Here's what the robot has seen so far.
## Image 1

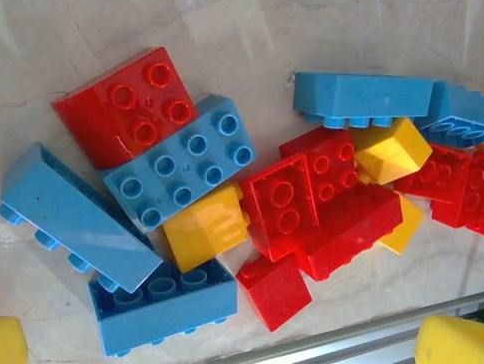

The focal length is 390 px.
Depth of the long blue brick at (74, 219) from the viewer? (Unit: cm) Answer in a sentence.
The distance between the lens and the long blue brick at (74, 219) is 14.1 cm.

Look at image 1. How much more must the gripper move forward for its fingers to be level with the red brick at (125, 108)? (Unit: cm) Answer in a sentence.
Along the gripper's pointing direction, the red brick at (125, 108) lies ahead of the fingertips by 7.7 cm.

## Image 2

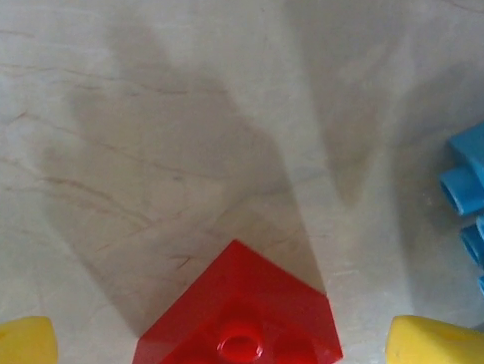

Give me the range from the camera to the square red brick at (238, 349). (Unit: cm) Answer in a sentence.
The square red brick at (238, 349) appears at a camera distance of 8.4 cm.

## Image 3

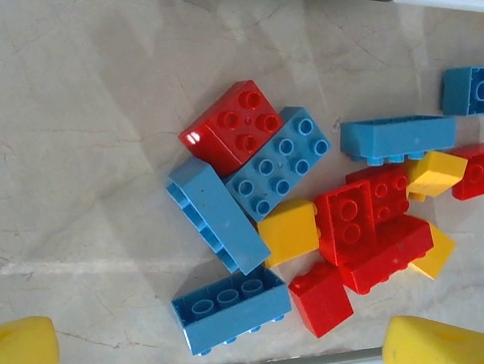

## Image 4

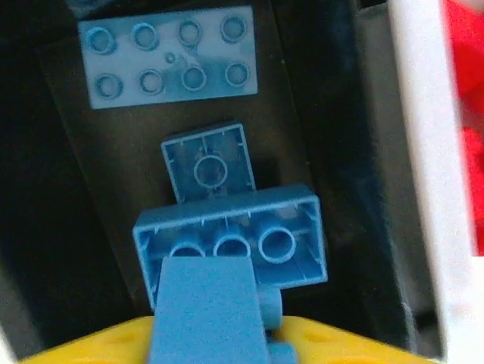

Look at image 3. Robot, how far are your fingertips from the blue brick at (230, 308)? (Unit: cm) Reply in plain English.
Distance from the fingertips to the blue brick at (230, 308): 12.8 cm.

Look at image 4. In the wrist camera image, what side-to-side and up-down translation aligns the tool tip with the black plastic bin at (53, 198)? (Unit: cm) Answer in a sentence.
To line the gripper up with the black plastic bin at (53, 198), it should move 6.1 cm left and 0.6 cm up.

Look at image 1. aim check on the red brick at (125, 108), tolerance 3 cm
no

